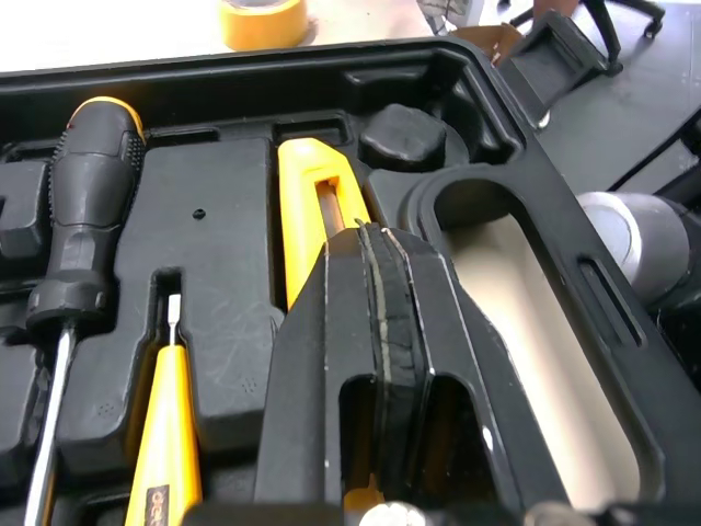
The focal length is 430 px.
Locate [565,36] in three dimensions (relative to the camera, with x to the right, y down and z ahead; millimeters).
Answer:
(65, -68, 128)

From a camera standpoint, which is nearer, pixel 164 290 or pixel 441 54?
pixel 164 290

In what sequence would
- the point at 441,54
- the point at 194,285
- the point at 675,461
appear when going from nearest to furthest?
1. the point at 675,461
2. the point at 194,285
3. the point at 441,54

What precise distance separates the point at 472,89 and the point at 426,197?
0.060 metres

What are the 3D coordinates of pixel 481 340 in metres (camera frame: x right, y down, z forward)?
(0.019, 0.011, 0.061)

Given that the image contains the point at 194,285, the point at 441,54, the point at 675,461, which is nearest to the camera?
the point at 675,461

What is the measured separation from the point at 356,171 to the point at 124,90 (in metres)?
0.084

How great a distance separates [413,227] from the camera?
113 millimetres

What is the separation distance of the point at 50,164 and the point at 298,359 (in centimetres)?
11.4

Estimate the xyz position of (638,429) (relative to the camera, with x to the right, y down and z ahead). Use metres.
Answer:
(0.058, 0.033, 0.086)

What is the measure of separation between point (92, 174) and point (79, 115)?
0.027m

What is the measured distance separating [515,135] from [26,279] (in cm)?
15.4

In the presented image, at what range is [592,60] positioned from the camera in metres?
0.123

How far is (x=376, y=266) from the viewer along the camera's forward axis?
71 millimetres

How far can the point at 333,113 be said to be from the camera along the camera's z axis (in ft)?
0.538

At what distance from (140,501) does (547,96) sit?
15.0 cm

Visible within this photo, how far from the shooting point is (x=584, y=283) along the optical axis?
103 millimetres

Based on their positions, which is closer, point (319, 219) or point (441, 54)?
point (319, 219)

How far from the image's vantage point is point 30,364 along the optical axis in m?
0.098

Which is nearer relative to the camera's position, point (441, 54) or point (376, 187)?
point (376, 187)

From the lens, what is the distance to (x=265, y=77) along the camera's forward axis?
153 mm

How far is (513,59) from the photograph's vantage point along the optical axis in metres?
0.140

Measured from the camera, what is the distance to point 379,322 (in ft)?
0.200
